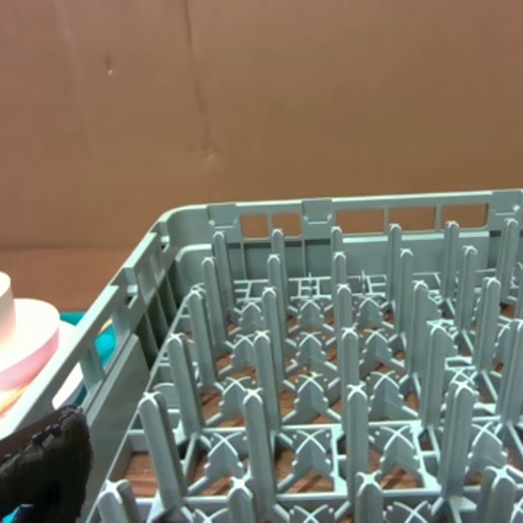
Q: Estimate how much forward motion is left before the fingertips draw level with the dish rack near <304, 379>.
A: 8.2 in.
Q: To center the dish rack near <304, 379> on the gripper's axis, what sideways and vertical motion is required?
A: Left by 0.3 in; down by 6.1 in.
